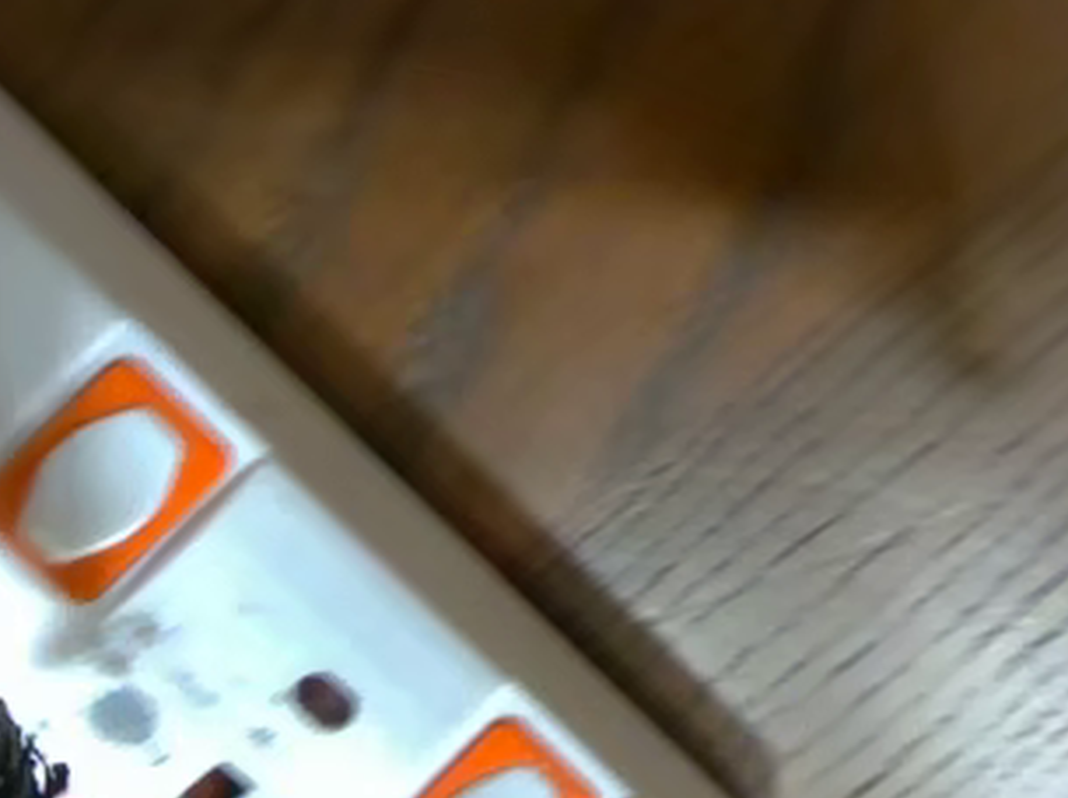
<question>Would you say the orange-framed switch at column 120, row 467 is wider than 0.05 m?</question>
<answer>No</answer>
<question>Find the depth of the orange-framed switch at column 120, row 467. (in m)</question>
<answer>0.109</answer>
